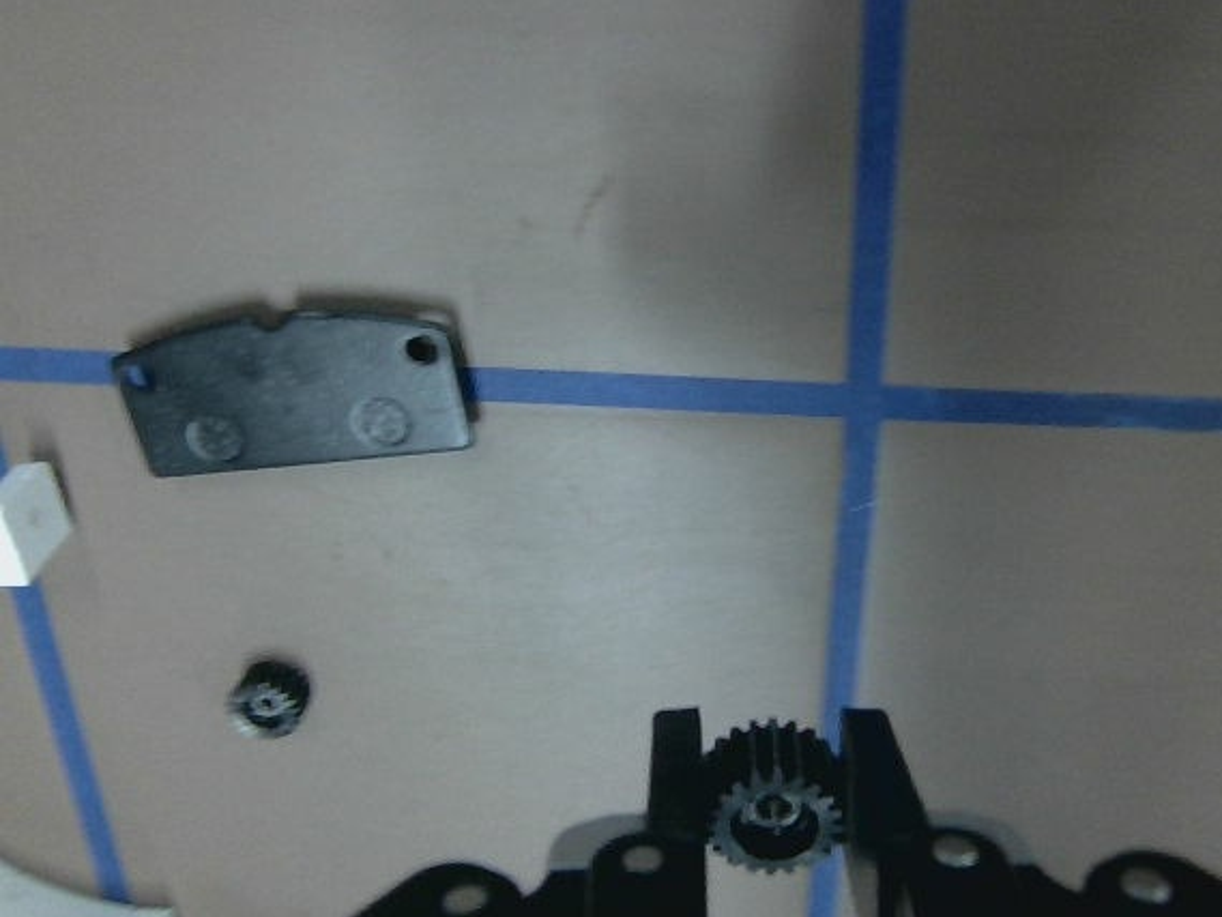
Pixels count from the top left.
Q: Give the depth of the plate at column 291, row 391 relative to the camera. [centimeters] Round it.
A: About 26cm.
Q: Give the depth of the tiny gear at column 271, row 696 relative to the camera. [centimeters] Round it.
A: About 30cm.
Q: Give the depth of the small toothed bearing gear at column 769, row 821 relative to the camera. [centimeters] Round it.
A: About 15cm.
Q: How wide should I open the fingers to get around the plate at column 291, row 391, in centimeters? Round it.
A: About 4cm.
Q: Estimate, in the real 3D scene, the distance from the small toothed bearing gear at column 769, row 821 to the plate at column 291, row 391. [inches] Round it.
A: About 7in.
